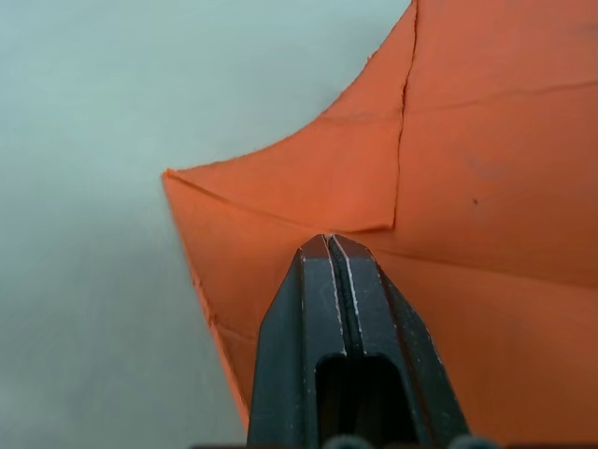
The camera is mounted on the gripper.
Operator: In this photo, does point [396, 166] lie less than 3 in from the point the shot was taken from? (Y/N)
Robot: N
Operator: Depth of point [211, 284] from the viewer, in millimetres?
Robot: 99 mm
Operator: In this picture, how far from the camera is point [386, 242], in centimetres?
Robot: 10.7 cm
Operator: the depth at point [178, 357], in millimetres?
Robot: 92 mm
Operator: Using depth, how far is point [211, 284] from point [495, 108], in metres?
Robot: 0.094 m
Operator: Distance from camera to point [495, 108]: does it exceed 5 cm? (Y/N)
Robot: Y
